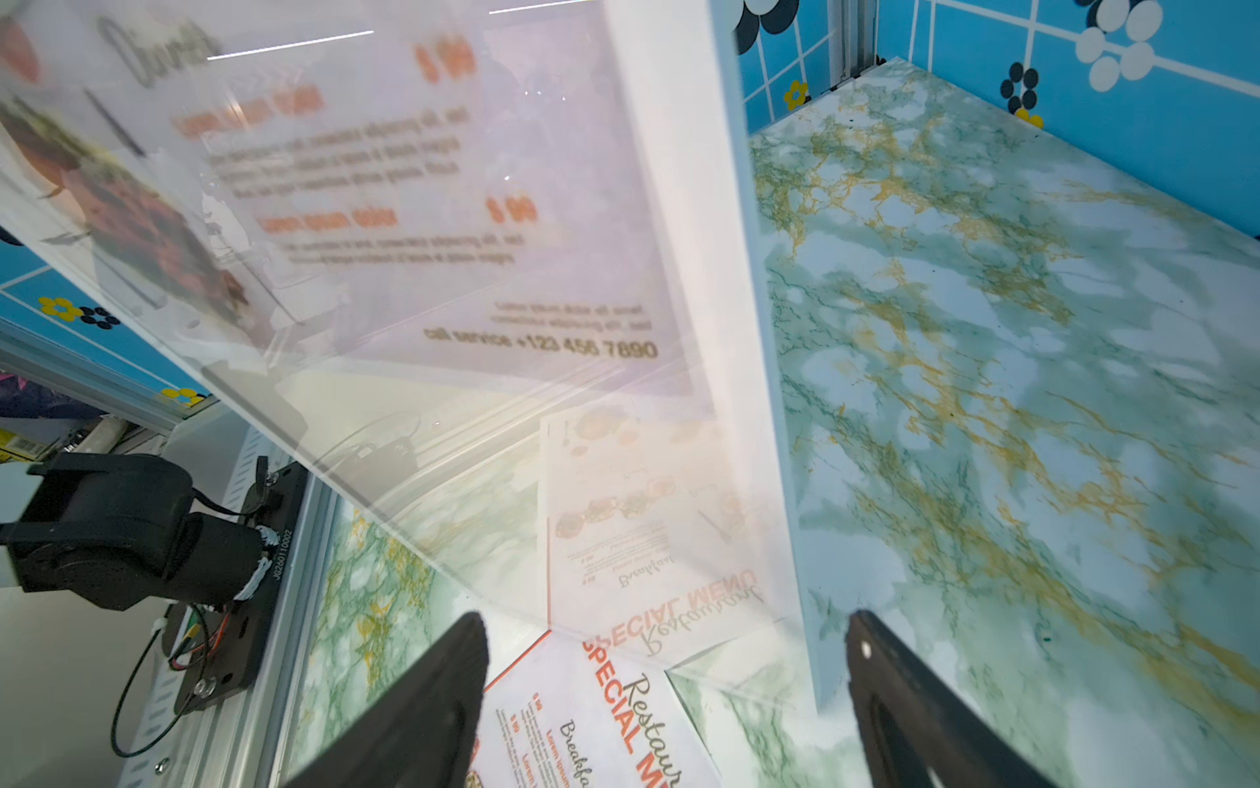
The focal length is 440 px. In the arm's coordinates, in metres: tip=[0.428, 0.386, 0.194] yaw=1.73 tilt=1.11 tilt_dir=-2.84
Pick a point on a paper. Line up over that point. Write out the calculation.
Paper: at (584, 718)
Going straight down, the gripper lands at: (749, 692)
Offset right in the image ≈ -0.098 m
Offset up in the image ≈ -0.010 m
Image right, in the arm's axes = (cos(yaw), sin(yaw)) = (cos(1.73), sin(1.73)) = (-0.159, 0.987)
Image up, in the arm's axes = (-sin(yaw), cos(yaw)) = (-0.987, -0.159)
Move = offset right * image right + offset up * image up = -0.098 * (-0.159, 0.987) + (-0.010) * (-0.987, -0.159) = (0.025, -0.095) m
New position = tip + move = (0.428, 0.386) + (0.025, -0.095) = (0.453, 0.291) m
Distance to move = sqrt(0.025^2 + (-0.095)^2) = 0.098 m
Already lined up (within 0.02 m)? 0.098 >= 0.02, so no
